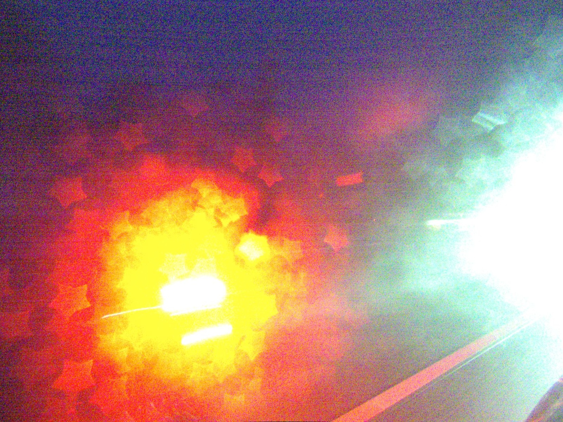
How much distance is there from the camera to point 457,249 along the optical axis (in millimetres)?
12613

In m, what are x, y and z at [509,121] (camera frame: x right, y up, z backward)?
(28.88, 10.90, -43.58)

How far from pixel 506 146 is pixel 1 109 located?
51503 mm

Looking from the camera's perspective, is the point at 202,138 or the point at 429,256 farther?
the point at 202,138

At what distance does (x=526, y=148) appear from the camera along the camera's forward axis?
1811 inches

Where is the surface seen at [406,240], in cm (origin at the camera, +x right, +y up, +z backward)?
(593, -134, -1639)

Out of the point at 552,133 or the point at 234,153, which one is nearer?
the point at 234,153

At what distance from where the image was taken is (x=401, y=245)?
13.9 m

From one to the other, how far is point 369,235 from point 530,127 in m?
36.5

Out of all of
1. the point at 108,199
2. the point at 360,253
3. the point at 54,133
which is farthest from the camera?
the point at 54,133

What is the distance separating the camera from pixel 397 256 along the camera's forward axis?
419 inches

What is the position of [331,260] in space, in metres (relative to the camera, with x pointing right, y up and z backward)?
(1.41, -1.35, -9.92)

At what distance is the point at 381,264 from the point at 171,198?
7.54m

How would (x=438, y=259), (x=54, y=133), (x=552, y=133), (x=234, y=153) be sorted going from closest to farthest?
(x=438, y=259) → (x=54, y=133) → (x=234, y=153) → (x=552, y=133)

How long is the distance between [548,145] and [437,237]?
43758 mm

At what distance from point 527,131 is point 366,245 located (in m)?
41.4

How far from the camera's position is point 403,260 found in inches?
391

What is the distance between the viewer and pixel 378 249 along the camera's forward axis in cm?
1246

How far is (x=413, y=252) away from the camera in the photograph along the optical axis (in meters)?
11.7

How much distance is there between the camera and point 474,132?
49087 mm

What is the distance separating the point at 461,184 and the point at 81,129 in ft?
150

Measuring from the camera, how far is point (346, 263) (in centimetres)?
935

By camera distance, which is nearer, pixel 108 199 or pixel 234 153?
pixel 108 199
